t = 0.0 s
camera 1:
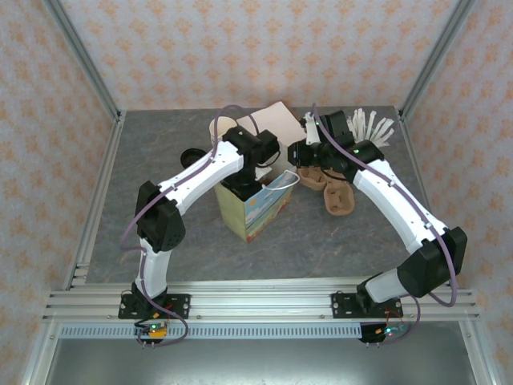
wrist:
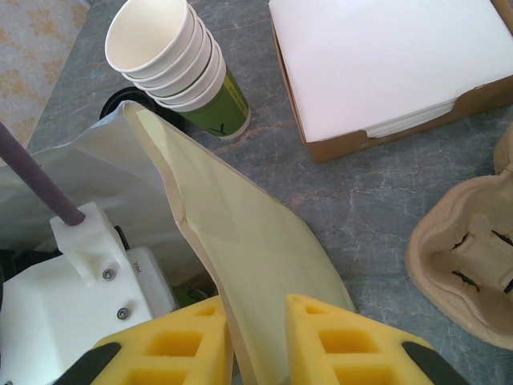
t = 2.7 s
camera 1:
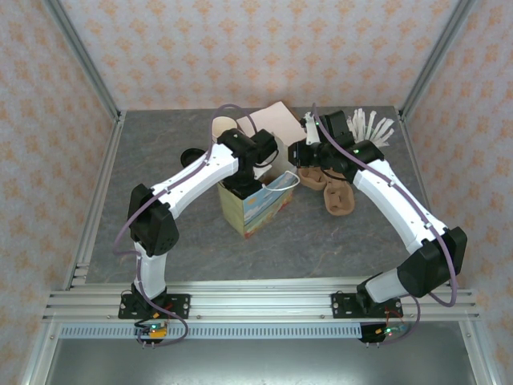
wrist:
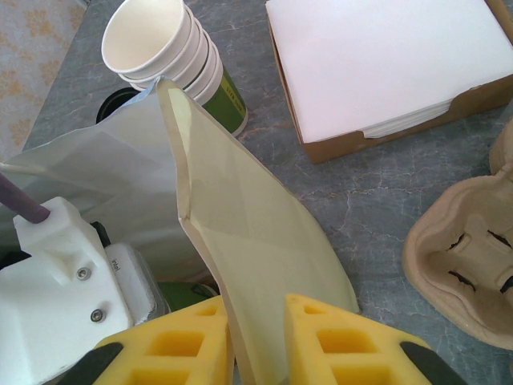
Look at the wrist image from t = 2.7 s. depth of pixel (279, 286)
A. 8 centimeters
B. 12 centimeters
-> B. 12 centimeters
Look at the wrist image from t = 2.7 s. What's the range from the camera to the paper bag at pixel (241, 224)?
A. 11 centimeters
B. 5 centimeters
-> A. 11 centimeters
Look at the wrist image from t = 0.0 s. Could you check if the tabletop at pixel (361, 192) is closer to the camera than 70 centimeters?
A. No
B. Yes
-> B. Yes
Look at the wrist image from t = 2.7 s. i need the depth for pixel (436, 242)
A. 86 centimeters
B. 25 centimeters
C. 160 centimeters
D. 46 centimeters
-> B. 25 centimeters
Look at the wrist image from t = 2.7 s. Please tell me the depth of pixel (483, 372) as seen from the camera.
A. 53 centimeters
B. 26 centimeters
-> B. 26 centimeters
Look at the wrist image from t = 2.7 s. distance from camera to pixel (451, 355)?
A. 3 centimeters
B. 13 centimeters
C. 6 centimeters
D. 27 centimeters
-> D. 27 centimeters
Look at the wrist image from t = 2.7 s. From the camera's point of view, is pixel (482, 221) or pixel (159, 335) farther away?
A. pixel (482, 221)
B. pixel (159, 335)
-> A. pixel (482, 221)
